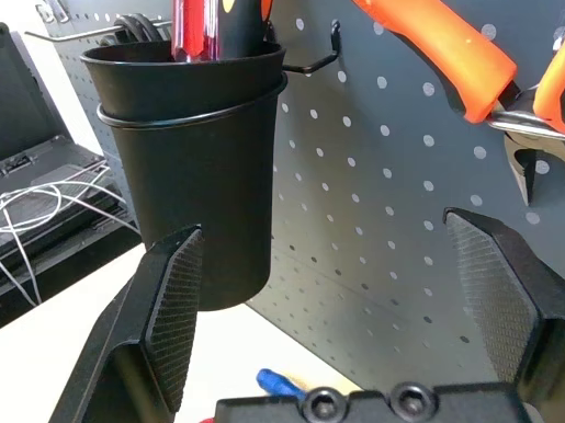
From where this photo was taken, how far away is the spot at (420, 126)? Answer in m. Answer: 0.17 m.
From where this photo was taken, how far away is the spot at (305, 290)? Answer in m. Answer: 0.33 m.
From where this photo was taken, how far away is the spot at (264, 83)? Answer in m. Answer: 0.19 m.
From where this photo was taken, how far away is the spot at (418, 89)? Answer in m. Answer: 0.17 m.
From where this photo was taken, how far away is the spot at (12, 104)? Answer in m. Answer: 1.14 m.
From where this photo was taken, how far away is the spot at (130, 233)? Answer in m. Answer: 0.82 m.
